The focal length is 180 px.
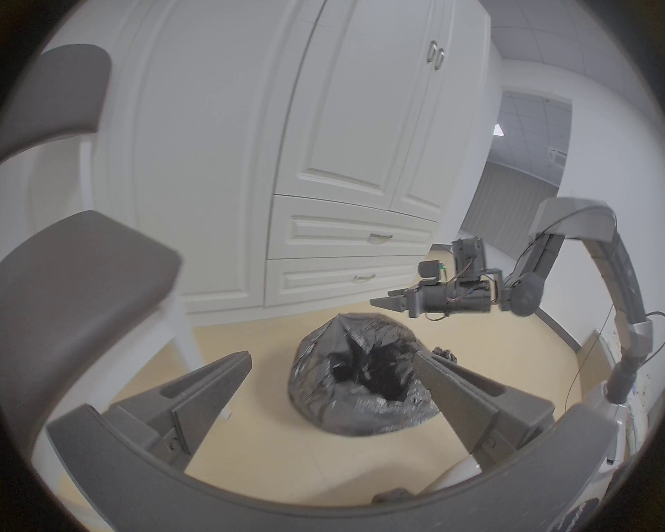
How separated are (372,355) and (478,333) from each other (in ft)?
2.887

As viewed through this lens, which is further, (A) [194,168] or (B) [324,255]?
(B) [324,255]

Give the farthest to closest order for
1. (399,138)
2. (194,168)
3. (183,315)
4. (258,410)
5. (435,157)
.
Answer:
(435,157) > (399,138) > (258,410) > (194,168) > (183,315)

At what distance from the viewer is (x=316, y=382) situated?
0.257 m

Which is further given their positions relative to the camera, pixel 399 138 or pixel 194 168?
pixel 399 138

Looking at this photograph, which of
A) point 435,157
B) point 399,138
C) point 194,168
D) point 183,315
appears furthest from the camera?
point 435,157

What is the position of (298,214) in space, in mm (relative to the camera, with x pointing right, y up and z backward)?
(-90, 139, -465)

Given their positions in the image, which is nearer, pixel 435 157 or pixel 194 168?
pixel 194 168

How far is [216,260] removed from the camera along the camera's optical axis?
424 millimetres

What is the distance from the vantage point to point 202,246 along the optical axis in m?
0.387

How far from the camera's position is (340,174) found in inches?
18.02

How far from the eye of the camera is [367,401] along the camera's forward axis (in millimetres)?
229

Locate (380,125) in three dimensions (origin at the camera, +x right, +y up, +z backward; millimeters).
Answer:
(136, 398, -417)

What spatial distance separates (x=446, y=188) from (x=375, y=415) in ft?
2.849

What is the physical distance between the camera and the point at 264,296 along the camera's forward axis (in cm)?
56.0

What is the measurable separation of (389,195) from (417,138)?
22.3 cm

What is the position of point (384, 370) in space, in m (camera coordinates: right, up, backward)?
(0.119, -0.236, -0.364)

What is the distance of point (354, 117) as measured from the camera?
37.7 centimetres

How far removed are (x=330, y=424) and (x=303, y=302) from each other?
19.10 inches

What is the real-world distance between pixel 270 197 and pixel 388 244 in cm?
48.1

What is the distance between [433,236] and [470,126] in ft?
1.842

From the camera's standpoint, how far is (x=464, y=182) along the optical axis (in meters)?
1.640

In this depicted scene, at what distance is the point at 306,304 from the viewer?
68.8 centimetres
